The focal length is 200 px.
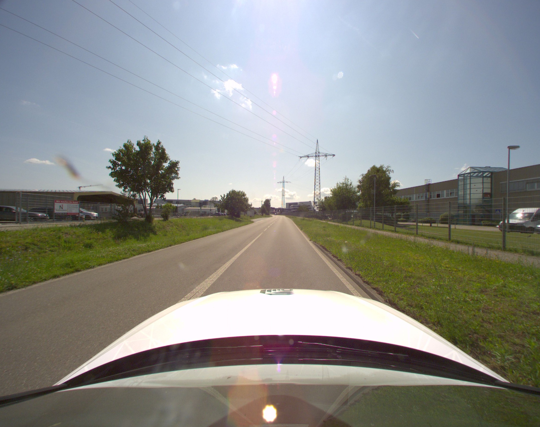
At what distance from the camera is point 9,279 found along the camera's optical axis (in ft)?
14.1

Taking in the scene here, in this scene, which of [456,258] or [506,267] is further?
[456,258]

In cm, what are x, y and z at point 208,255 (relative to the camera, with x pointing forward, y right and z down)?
(757, -244, 159)

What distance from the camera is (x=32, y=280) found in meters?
4.56

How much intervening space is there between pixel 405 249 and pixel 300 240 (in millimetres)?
5430

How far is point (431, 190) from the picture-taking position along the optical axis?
53.4m

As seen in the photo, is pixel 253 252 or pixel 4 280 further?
pixel 253 252

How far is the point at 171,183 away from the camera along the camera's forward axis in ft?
54.1

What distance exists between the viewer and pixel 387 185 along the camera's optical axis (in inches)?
1135

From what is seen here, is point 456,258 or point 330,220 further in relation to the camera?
point 330,220

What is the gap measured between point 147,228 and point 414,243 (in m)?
15.3

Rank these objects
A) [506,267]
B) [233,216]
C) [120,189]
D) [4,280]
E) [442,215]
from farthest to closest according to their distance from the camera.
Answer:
[233,216]
[120,189]
[442,215]
[506,267]
[4,280]

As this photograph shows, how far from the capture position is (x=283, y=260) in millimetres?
6626

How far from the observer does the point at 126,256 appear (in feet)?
23.4

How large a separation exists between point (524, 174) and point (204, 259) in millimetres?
53328

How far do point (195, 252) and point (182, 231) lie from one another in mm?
10161

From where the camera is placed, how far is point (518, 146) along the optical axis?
18440 mm

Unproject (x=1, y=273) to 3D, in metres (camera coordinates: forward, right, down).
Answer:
(4.48, -6.05, 1.33)

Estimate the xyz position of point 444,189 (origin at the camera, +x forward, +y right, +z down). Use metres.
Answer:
(49.62, 41.98, -5.52)

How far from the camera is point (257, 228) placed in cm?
2149

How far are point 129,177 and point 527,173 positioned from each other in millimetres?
56536

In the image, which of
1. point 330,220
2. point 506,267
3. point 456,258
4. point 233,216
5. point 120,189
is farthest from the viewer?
point 233,216

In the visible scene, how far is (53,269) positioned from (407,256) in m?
9.86
